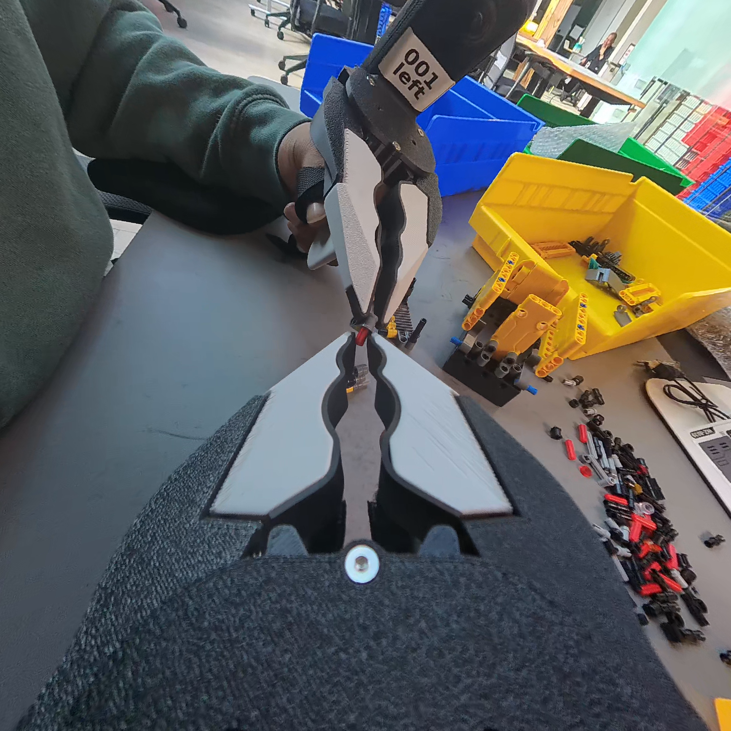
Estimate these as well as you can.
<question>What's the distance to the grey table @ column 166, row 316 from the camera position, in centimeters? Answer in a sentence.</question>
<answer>The depth of the grey table @ column 166, row 316 is 21.0 centimeters.</answer>
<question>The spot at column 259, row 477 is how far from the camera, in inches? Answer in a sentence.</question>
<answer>The estimated depth of the spot at column 259, row 477 from the camera is 2.8 inches.</answer>
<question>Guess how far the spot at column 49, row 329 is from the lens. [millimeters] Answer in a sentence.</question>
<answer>In camera coordinates, the spot at column 49, row 329 has a depth of 159 millimeters.</answer>
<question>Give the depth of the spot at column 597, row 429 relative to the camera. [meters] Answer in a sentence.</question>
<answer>The spot at column 597, row 429 appears at a camera distance of 0.257 meters.</answer>
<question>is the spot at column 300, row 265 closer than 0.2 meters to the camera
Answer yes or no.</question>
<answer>no</answer>
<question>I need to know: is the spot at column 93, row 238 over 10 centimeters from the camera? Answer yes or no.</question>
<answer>yes</answer>
